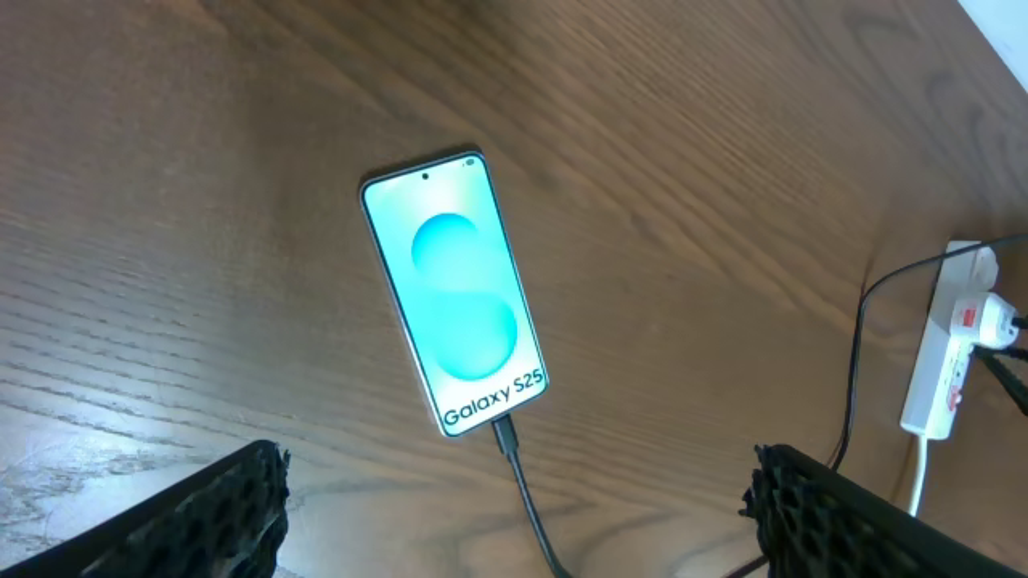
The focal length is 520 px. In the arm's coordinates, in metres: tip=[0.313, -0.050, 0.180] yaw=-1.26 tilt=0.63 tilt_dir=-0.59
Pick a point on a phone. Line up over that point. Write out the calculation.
Phone: pixel (429, 201)
Where the gripper would land: (330, 328)
Gap right in the image ~ 0.049 m
Gap up in the image ~ 0.064 m
Image right, in the arm's axes = (cos(yaw), sin(yaw)) = (cos(-1.26), sin(-1.26)) = (0.306, -0.952)
Image up, in the arm's axes = (-sin(yaw), cos(yaw)) = (0.952, 0.306)
Move = gap right * image right + gap up * image up = 0.049 * (0.306, -0.952) + 0.064 * (0.952, 0.306) = (0.076, -0.027) m
Goal = tip + move = (0.313, -0.050) + (0.076, -0.027) = (0.389, -0.077) m
Distance to move = sqrt(0.076**2 + (-0.027)**2) = 0.081 m
Lined up before moving (within 0.02 m)? 0.081 >= 0.02, so no
